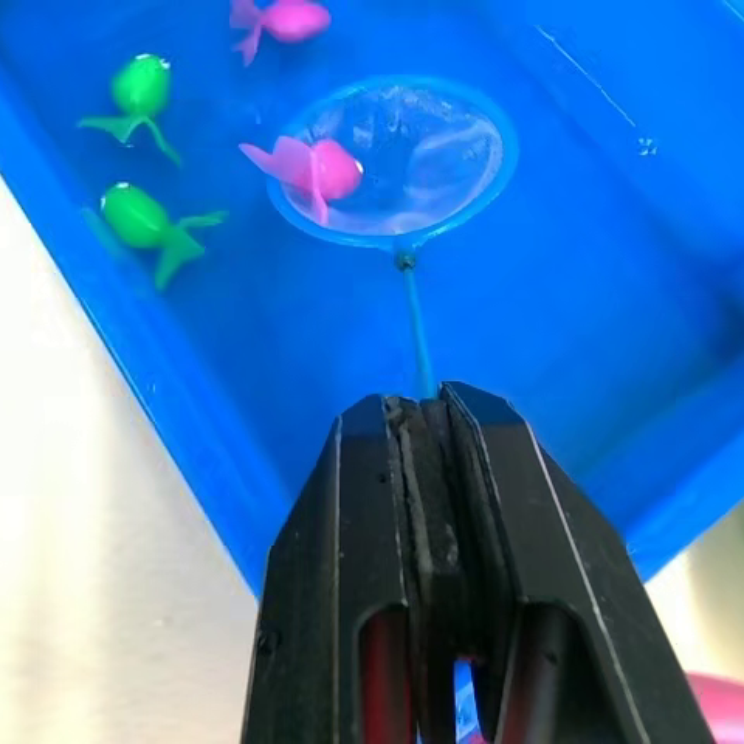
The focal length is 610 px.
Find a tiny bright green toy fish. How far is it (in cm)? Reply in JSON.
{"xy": [141, 86], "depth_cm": 20.3}
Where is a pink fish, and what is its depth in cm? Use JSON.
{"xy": [324, 171], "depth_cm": 18.1}
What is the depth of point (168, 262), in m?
0.197
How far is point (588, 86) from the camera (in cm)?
21.7
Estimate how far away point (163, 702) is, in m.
0.172
